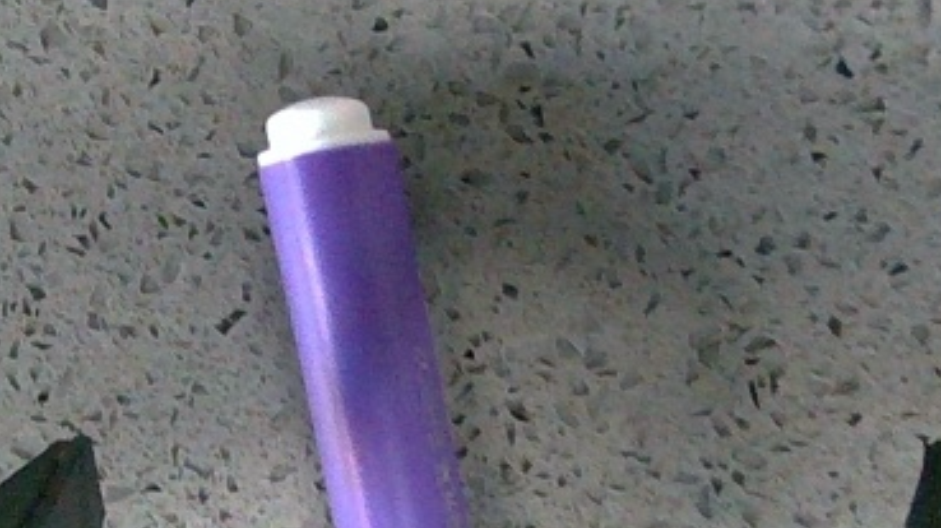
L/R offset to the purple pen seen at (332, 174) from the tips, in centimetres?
1.7 centimetres to the left.
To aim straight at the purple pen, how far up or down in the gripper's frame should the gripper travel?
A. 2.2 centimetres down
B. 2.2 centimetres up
B
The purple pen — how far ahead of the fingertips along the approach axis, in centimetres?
2.6 centimetres.
